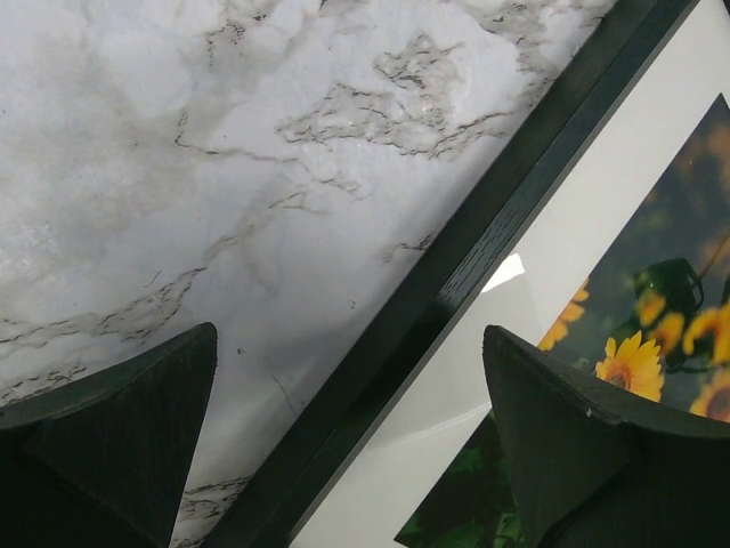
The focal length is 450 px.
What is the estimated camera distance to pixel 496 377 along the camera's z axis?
13.1 centimetres

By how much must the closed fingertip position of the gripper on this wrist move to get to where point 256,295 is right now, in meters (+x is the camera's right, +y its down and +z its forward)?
(-0.033, -0.013, 0.007)

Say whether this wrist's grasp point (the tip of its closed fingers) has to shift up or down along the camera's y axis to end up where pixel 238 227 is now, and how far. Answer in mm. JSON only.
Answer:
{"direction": "up", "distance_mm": 36}

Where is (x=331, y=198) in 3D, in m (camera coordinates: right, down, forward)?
(-0.013, -0.029, 0.158)

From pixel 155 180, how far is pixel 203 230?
2.0 cm

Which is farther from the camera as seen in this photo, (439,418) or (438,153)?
(439,418)

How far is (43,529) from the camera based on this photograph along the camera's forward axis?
0.071 meters

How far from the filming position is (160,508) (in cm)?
10.8

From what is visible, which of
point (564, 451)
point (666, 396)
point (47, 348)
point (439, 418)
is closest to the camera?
point (564, 451)

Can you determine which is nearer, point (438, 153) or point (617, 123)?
point (438, 153)

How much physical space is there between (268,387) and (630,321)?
17.6cm

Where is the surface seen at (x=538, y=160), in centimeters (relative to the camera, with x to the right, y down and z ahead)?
(6.5, -4.5, 16.9)

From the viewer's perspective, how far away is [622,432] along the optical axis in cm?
6.7

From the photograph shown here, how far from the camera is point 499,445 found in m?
0.203

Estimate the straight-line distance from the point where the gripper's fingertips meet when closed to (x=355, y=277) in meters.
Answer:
0.027

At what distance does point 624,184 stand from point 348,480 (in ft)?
0.576

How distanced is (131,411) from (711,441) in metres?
0.101

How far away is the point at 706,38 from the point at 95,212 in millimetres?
262

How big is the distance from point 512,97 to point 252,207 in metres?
0.111

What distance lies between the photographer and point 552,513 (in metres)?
0.092

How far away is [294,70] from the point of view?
0.145 m

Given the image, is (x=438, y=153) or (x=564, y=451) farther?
(x=438, y=153)

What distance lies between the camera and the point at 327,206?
0.159 m

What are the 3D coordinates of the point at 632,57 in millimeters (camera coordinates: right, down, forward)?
(105, -88, 175)

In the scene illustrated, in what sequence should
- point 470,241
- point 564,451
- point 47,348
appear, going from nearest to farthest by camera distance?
1. point 564,451
2. point 47,348
3. point 470,241

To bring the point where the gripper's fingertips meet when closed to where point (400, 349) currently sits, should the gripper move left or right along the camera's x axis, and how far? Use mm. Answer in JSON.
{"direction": "right", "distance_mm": 19}

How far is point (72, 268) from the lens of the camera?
0.133 m
